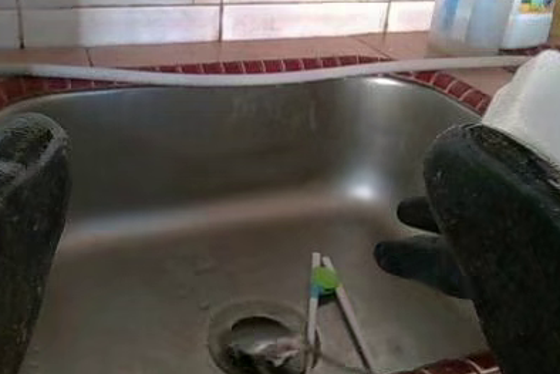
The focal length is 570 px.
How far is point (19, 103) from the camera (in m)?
0.44
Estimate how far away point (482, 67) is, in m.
0.54
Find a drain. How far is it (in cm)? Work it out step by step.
Position in the image: (257, 344)
Edges: (208, 343), (304, 343)
Size in pixels = 304 - 208 = 96 px
Physical size ≈ 7.2 cm
Distance from the camera = focal length × physical size / size in pixels = 570 × 7.2 / 96 = 42.8 cm
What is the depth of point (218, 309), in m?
0.45
